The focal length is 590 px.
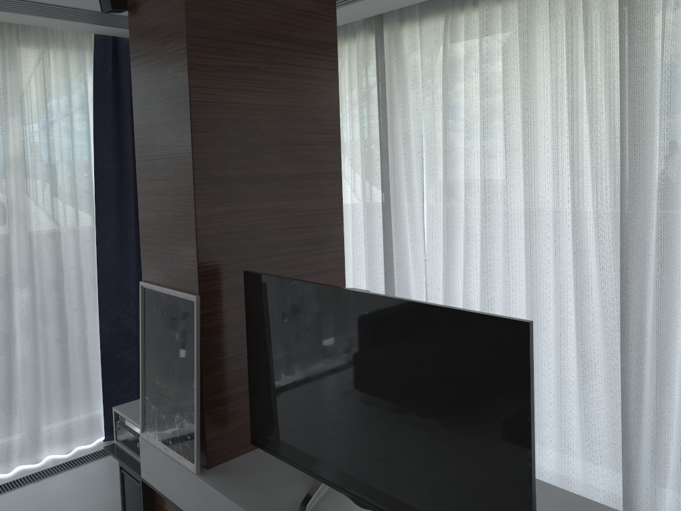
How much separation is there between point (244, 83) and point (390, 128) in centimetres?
125

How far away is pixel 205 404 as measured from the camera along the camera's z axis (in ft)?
7.90

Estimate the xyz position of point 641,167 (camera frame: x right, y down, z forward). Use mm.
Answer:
(1269, -370, 2481)

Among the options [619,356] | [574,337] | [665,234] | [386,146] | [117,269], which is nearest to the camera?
[665,234]

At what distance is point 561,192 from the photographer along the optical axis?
278 cm

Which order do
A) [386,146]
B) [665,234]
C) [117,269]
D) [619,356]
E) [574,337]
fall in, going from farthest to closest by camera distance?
[117,269] → [386,146] → [574,337] → [619,356] → [665,234]

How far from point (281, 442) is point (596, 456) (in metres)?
1.52

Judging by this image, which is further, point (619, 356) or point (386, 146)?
point (386, 146)

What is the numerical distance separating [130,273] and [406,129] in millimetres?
1978

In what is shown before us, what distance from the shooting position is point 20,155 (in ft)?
11.1

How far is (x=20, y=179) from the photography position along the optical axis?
339cm

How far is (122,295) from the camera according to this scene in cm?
384

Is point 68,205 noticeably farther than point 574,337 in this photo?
Yes

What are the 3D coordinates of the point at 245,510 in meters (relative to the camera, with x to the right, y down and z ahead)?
(-0.33, 0.88, 2.15)

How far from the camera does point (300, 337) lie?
2.15 m

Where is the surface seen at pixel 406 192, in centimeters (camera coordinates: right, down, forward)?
(38, -37, 344)

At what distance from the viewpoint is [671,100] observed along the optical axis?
2308 millimetres

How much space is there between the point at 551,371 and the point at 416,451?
1.43 metres

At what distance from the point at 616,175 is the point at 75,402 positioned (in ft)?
10.9

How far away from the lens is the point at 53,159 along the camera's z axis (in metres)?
3.45

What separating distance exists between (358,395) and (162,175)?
4.01 feet

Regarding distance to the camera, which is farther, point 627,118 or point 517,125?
point 517,125

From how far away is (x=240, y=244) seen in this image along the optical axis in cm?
245
